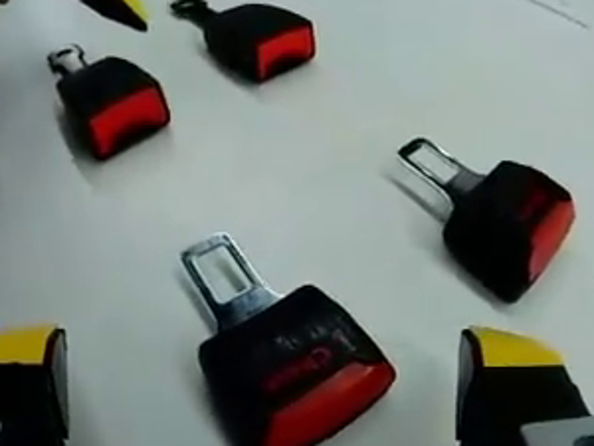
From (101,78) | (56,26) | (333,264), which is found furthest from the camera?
(56,26)

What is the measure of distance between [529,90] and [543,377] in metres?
0.26

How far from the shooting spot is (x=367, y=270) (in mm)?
180

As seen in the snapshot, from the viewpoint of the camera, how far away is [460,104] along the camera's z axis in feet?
0.84

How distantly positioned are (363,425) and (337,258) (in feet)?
0.24

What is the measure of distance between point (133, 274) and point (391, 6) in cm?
32.7

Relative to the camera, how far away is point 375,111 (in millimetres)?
248

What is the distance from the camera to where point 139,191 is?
0.679 feet

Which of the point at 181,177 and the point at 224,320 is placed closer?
the point at 224,320

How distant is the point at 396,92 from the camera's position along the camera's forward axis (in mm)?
262

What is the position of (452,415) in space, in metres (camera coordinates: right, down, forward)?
(0.060, 0.074, 0.139)

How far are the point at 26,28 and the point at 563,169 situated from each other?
20.04 inches

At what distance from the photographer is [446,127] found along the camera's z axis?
0.787 feet

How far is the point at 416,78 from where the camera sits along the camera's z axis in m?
0.27

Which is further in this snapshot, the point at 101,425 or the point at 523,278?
the point at 523,278

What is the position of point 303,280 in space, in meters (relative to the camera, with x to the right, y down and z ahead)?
(0.003, 0.024, 0.177)

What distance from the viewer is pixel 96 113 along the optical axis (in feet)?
0.64

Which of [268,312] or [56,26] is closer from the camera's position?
[268,312]

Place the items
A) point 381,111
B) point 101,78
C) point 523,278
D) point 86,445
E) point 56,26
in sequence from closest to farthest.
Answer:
point 86,445 → point 523,278 → point 101,78 → point 381,111 → point 56,26

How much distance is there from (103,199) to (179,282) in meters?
0.07

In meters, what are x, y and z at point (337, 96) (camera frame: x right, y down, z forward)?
(0.027, -0.080, 0.259)

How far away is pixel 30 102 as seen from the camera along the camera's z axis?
26.1 centimetres

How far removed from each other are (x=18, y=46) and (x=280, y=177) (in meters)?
0.32
